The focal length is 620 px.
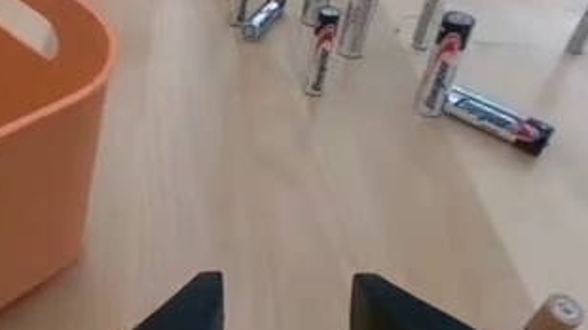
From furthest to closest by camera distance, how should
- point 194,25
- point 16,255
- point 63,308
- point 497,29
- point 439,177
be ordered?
1. point 497,29
2. point 194,25
3. point 439,177
4. point 63,308
5. point 16,255

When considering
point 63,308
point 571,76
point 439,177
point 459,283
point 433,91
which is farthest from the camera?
point 571,76

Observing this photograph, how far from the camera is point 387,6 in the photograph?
39.1 cm

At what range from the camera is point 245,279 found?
0.214 meters

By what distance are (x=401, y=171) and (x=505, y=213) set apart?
0.045 metres

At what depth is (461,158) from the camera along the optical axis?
28.8 centimetres

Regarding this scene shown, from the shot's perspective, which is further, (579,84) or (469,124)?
(579,84)

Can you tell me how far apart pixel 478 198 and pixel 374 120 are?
2.39 inches

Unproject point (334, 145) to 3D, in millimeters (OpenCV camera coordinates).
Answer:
(17, -9, 279)

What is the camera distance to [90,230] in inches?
8.55

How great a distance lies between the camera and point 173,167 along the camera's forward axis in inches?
9.84

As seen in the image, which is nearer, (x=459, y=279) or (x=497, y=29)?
(x=459, y=279)

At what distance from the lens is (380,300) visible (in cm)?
9.3

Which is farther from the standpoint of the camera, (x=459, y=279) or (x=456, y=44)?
(x=456, y=44)

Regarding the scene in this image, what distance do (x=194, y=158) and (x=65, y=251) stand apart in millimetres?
81

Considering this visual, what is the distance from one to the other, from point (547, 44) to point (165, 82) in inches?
9.20

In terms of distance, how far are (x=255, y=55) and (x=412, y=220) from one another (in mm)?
127

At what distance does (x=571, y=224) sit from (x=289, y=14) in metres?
0.191

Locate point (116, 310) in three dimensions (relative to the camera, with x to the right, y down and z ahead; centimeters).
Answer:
(-5.8, 4.7, 19.5)

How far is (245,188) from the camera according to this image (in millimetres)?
248

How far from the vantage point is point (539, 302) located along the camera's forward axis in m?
0.230

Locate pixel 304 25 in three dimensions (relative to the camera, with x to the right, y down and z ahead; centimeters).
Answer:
(0.5, -7.9, 35.7)

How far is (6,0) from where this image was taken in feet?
1.064
